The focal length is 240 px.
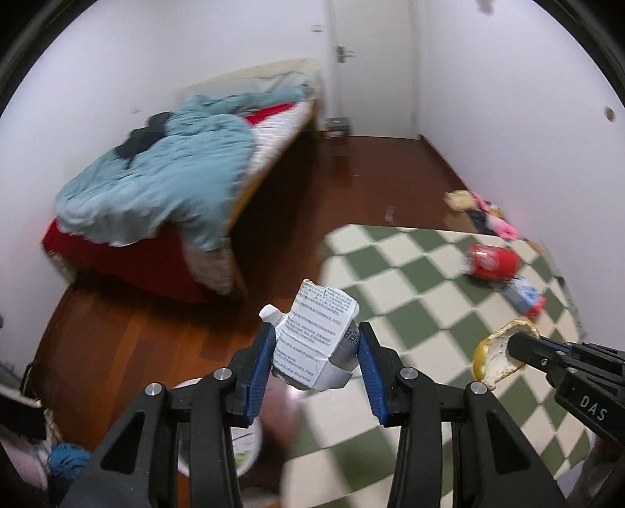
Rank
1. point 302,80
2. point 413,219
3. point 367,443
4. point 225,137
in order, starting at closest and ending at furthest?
point 367,443 < point 225,137 < point 413,219 < point 302,80

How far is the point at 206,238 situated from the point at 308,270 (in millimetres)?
515

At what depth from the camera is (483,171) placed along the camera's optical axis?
1.073 m

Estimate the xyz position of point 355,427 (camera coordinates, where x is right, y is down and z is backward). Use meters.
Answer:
(0.052, 0.206, -0.253)

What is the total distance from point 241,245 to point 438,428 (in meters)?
1.201

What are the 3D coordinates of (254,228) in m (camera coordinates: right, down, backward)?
(-0.326, -0.198, -1.256)

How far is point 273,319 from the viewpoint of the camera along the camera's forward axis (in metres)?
0.145

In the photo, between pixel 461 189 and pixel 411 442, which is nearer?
pixel 411 442

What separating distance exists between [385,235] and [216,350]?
2.306 ft

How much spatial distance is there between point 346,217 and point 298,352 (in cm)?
120.0

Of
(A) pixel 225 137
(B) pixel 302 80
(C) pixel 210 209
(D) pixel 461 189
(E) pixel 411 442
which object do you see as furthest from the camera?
(B) pixel 302 80

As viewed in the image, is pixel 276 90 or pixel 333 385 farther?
pixel 276 90

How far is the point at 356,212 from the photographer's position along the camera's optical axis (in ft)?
4.207

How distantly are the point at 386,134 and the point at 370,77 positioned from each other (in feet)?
2.188

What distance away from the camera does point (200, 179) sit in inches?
22.81

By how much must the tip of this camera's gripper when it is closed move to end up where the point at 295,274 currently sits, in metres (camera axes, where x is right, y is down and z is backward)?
(-0.084, 0.003, -0.884)

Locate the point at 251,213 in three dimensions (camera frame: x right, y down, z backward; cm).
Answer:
(-37.6, -30.4, -136.3)

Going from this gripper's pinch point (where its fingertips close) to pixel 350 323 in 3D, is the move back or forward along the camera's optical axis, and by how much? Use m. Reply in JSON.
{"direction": "back", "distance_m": 0.020}

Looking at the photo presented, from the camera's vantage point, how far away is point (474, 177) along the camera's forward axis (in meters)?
1.184

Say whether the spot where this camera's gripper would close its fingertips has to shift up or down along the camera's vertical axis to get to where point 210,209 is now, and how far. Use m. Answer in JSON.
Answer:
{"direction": "up", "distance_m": 0.178}

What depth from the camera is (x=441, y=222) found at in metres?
1.179

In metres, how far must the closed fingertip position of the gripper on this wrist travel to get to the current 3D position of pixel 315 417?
0.213

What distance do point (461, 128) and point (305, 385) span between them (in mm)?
1826

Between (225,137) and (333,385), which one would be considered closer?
(333,385)

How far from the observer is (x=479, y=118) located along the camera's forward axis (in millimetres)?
967

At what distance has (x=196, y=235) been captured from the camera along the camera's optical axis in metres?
0.595

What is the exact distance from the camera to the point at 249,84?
6.015 ft
